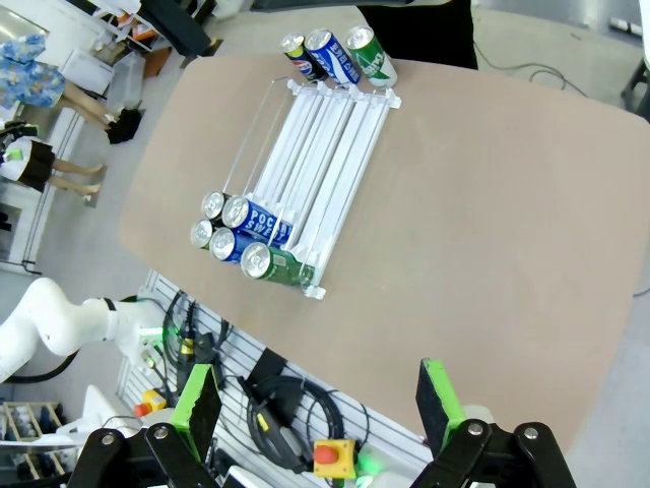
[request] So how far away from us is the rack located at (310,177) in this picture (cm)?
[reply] 66.9 centimeters.
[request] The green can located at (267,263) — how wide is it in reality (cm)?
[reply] 4.6 centimeters.
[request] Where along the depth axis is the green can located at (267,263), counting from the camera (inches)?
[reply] 20.1 inches.
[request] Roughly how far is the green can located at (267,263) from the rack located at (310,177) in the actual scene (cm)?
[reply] 22.7 centimeters.
